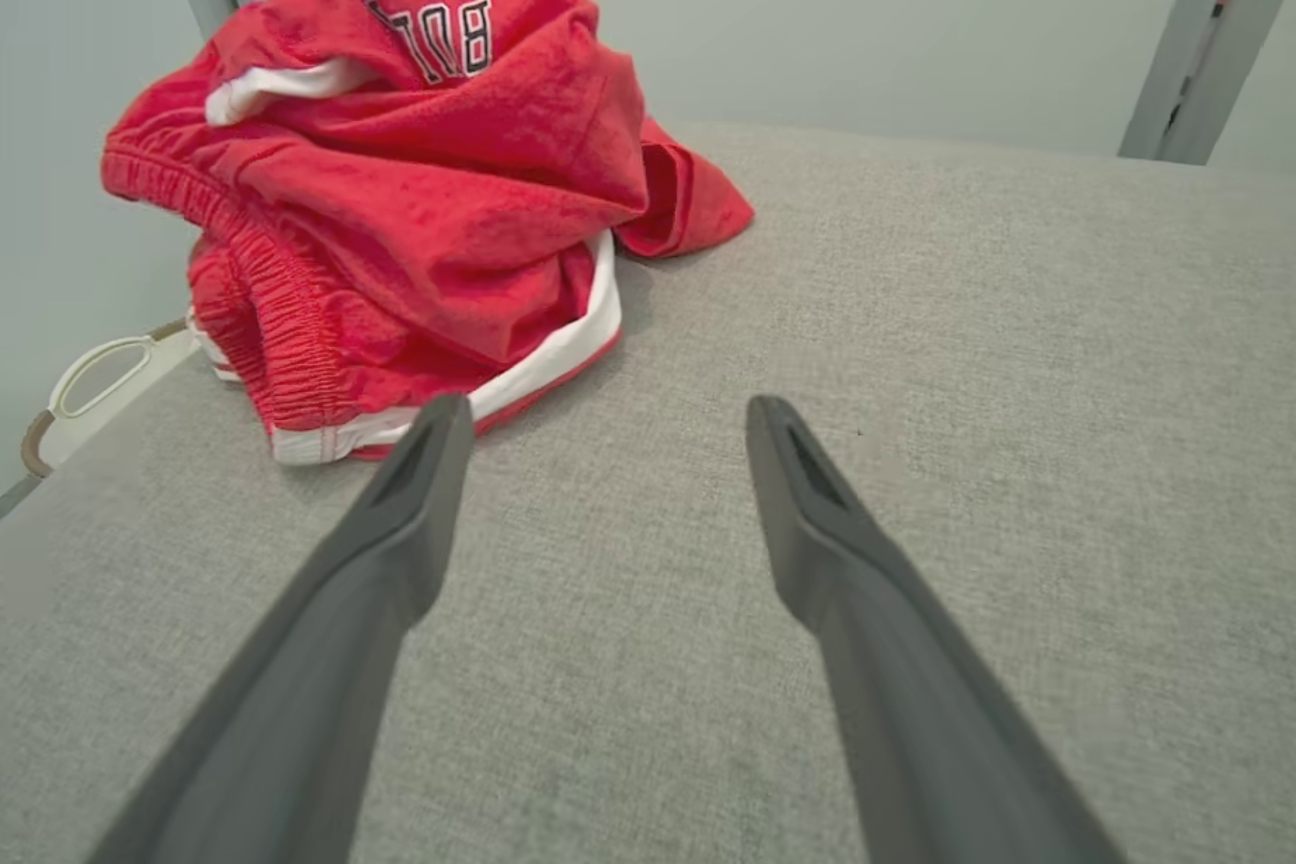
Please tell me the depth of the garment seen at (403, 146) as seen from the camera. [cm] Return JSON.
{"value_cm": 22.1}
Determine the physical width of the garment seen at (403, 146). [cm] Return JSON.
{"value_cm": 16.6}
